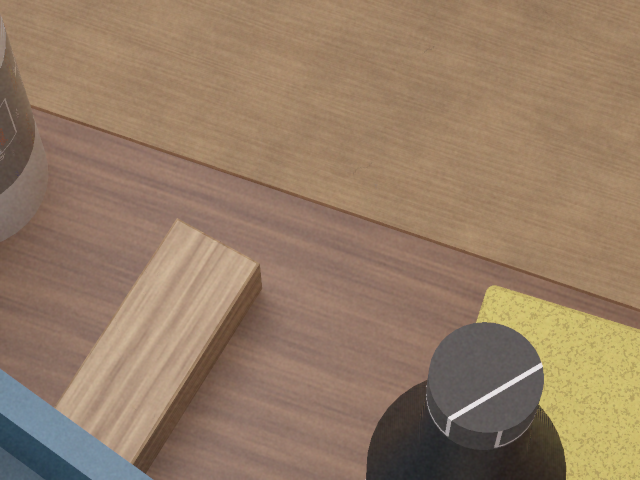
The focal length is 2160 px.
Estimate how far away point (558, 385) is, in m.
0.774
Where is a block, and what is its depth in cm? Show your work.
Pixel: (161, 343)
Edge pixels: (116, 312), (208, 372)
Size in pixels = √((208 - 116)² + (372 - 312)²) = 110 px
Physical size ≈ 4.2 cm
Distance from the camera = focal length · physical size / size in pixels = 2160 · 4.2 / 110 = 82.5 cm
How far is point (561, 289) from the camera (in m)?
0.813
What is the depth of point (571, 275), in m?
1.456
